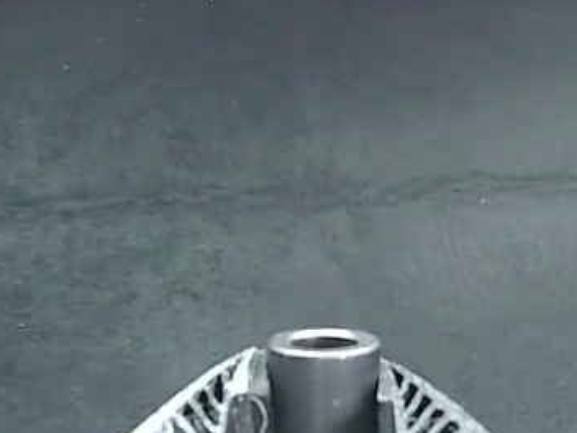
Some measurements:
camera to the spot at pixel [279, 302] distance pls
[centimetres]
33.0
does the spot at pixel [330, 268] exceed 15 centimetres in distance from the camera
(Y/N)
Y
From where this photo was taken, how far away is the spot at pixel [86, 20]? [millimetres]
408
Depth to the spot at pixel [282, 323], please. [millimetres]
325
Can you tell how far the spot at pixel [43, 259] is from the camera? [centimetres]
33.1
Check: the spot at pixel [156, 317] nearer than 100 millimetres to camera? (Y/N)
N
